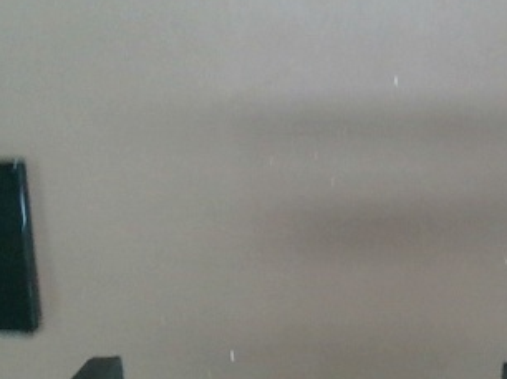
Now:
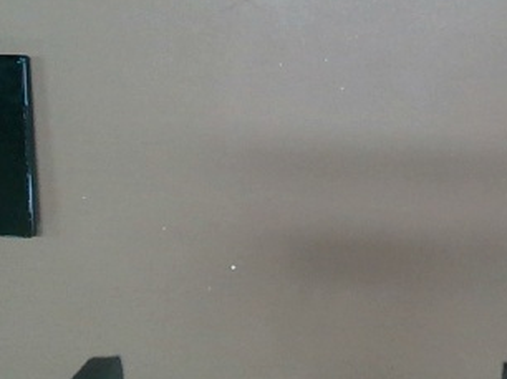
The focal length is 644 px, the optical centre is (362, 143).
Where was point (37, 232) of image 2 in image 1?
[39, 325]
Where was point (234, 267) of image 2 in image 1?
[235, 356]
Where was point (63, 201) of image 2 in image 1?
[64, 298]
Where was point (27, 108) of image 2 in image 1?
[25, 210]
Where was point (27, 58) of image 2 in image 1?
[23, 161]
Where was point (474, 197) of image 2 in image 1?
[470, 282]
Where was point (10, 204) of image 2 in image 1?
[12, 302]
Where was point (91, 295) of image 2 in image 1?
out of view
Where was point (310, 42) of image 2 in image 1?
[302, 137]
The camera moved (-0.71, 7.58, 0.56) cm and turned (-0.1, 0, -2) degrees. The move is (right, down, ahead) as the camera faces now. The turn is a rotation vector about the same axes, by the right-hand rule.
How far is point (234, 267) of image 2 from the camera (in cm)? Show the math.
Match in image 1: (235, 356)
Lens distortion: small
With the camera's turn undone = (235, 356) rotated by (0.1, 0, 2) degrees = (228, 350)
Parallax in y = 350 - 267 = 83 px
Pixels from centre = 350 - 143 = 207 px
Depth = (focal length × move down - pixels from centre × move ahead) / parallax = (644 × 7.58 - 207 × 0.56) / 83 = (4881.52 - 115.92) / 83 = 4765.6 / 83 = 57.4 cm
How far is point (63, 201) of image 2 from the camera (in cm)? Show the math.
Match in image 1: (64, 298)
Lens distortion: small
With the camera's turn undone = (64, 298) rotated by (0.1, 0, 2) degrees = (59, 286)
Parallax in y = 286 - 201 = 85 px
Pixels from centre = 286 - 143 = 143 px
Depth = (focal length × move down - pixels from centre × move ahead) / parallax = (644 × 7.58 - 143 × 0.56) / 85 = (4881.52 - 80.08) / 85 = 4801.44 / 85 = 56.5 cm
